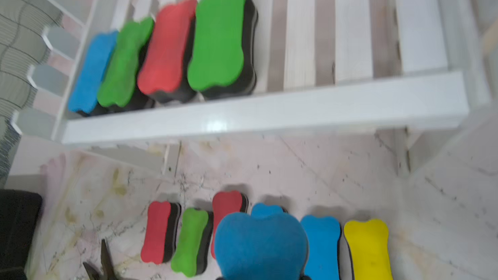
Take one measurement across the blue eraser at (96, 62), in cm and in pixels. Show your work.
Real span ≈ 6.7 cm
Edge pixels: (80, 111), (106, 33)
Span in pixels = sqrt((106 - 80)^2 + (111 - 33)^2) = 82 px
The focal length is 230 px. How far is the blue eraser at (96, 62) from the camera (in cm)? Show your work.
Distance = focal length * real span / span in pixels = 230 * 6.7 / 82 = 18.8 cm
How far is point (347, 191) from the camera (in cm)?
23.6
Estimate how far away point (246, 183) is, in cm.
28.0
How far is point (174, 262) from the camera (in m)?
0.266
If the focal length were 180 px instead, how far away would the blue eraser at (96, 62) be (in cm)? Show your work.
Distance = focal length * real span / span in pixels = 180 * 6.7 / 82 = 14.7 cm
